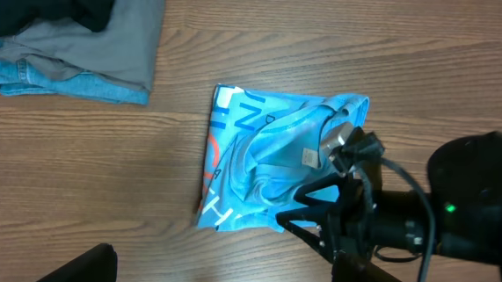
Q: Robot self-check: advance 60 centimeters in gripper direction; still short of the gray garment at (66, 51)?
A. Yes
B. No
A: B
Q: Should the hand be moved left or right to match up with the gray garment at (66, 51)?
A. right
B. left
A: B
